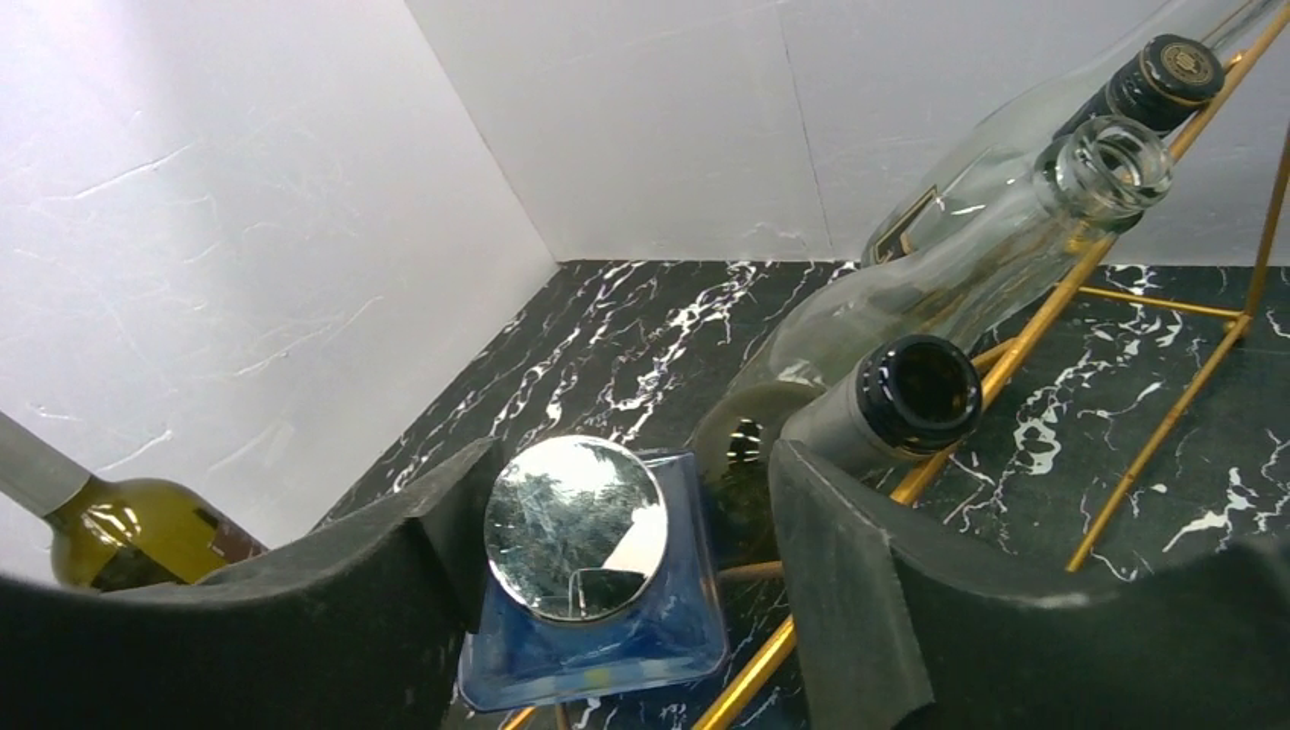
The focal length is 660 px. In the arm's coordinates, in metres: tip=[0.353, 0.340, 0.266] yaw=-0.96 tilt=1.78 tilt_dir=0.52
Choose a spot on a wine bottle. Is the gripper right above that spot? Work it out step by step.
Wine bottle: at (140, 533)
Spot straight below the gripper: below the picture
Gap right in the picture ≈ -0.307 m
Gap up in the picture ≈ 0.122 m
Picture right, in the arm's axes = (cos(yaw), sin(yaw)) = (cos(-0.96), sin(-0.96)) = (0.574, -0.819)
Picture up, in the arm's axes = (-sin(yaw), cos(yaw)) = (0.819, 0.574)
Move = gap right × picture right + gap up × picture up = -0.307 × (0.574, -0.819) + 0.122 × (0.819, 0.574) = (-0.076, 0.321) m
New position = tip + move = (0.353, 0.340) + (-0.076, 0.321) = (0.277, 0.661) m
Length of the move = √((-0.076)² + 0.321²) = 0.330 m
Lined up (within 0.02 m)? 0.330 ≥ 0.02, so no
